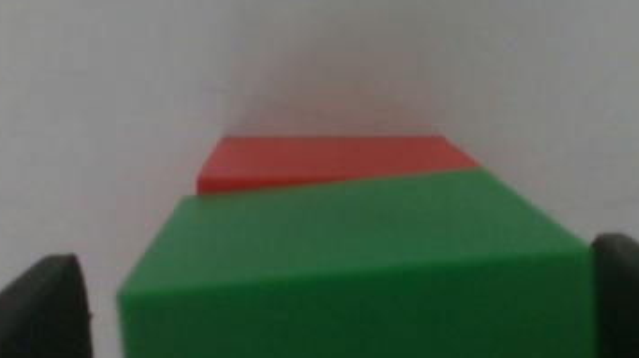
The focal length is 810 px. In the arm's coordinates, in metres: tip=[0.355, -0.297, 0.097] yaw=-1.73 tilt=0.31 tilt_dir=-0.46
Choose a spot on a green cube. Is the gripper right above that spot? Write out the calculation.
Green cube: at (374, 299)
Spot straight below the gripper: (343, 313)
Offset right in the image ≈ -0.001 m
Offset up in the image ≈ 0.013 m
Image right, in the arm's axes = (cos(yaw), sin(yaw)) = (cos(-1.73), sin(-1.73)) = (-0.159, -0.987)
Image up, in the arm's axes = (-sin(yaw), cos(yaw)) = (0.987, -0.159)
Move = offset right × image right + offset up × image up = -0.001 × (-0.159, -0.987) + 0.013 × (0.987, -0.159) = (0.013, -0.001) m
Goal = tip + move = (0.355, -0.297) + (0.013, -0.001) = (0.368, -0.298) m
Length of the move = √(0.013² + (-0.001)²) = 0.013 m
Lined up (within 0.02 m)? 0.013 < 0.02, so yes
